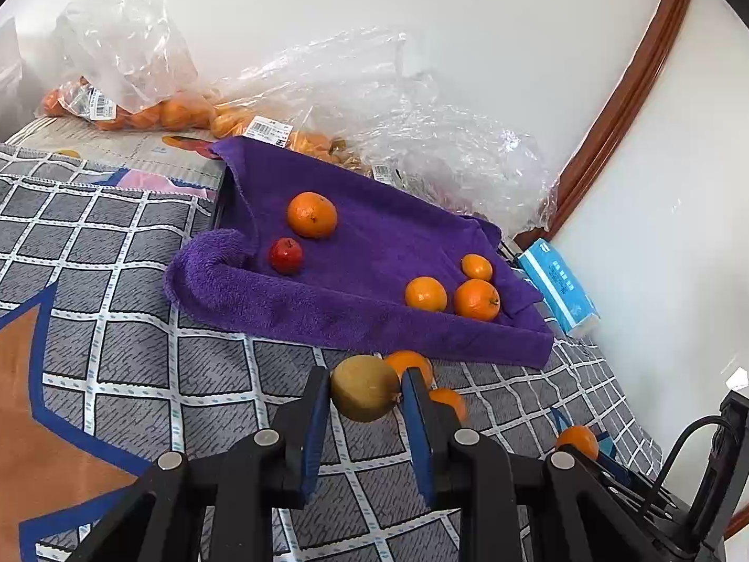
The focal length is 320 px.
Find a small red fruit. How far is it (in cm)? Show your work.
Location: (287, 255)
Endpoints: (268, 256), (303, 256)
Apparent size = 303 - 268 = 35 px
Real size ~ 2.3 cm
Distance = focal length * real size / apparent size = 320 * 2.3 / 35 = 21.0 cm
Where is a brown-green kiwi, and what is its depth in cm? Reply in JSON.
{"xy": [364, 388], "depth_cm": 10.9}
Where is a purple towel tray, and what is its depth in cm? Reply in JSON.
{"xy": [371, 321], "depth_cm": 18.6}
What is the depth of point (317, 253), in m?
0.248
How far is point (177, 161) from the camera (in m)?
0.252
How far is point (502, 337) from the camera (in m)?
0.250
